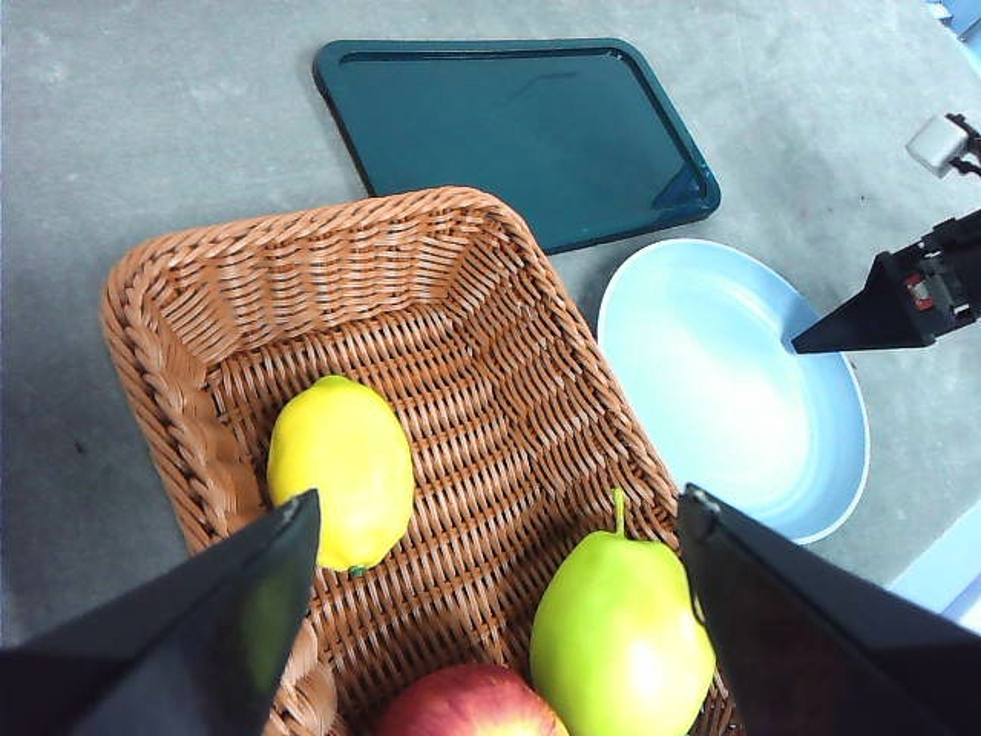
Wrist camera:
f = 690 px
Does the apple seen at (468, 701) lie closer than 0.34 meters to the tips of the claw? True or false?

True

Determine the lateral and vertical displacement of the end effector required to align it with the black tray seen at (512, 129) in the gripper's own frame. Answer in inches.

0.3 right, 2.3 up

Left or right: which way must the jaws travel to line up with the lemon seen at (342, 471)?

left

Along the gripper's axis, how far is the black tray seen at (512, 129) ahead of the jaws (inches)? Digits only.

14.9

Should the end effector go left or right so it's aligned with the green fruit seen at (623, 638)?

right

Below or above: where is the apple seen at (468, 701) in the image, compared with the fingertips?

Below

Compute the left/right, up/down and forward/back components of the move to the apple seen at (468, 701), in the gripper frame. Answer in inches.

0.5 left, 4.9 down, 3.0 forward

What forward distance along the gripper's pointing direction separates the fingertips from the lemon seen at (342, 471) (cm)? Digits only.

11.7

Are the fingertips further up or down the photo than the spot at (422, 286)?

Down

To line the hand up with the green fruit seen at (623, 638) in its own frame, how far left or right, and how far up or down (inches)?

1.8 right, 4.6 down

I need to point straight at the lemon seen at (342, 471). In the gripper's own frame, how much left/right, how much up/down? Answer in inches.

2.4 left, 2.2 down

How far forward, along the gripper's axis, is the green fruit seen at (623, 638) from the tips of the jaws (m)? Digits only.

0.096

